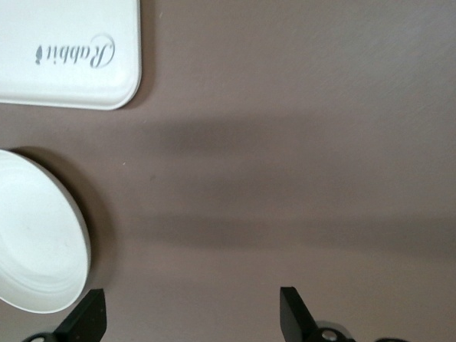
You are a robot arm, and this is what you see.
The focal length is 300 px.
- The plate located at column 19, row 230 — how far ahead of the fingertips along the approach axis in cm? Round it.
- 19 centimeters
- Does the end effector need a leftward or rightward shift to align with the plate located at column 19, row 230?
- left
